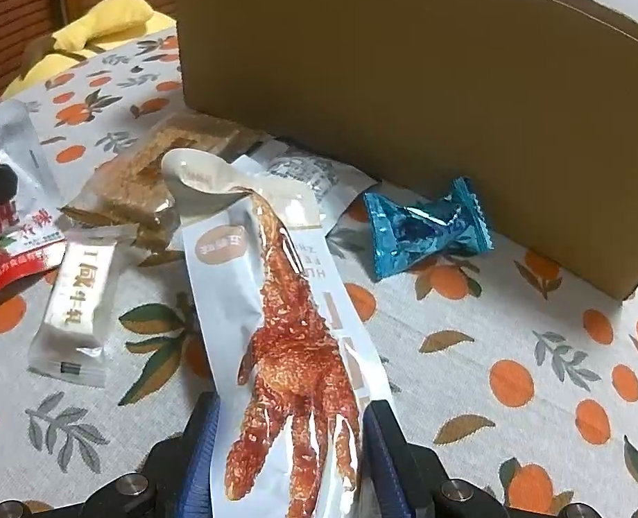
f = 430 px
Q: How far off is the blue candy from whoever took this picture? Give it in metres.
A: 0.182 m
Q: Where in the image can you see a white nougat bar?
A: column 79, row 307
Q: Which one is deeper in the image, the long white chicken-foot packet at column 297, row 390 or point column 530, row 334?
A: point column 530, row 334
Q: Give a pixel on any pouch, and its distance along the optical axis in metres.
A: column 6, row 245, 0.159 m
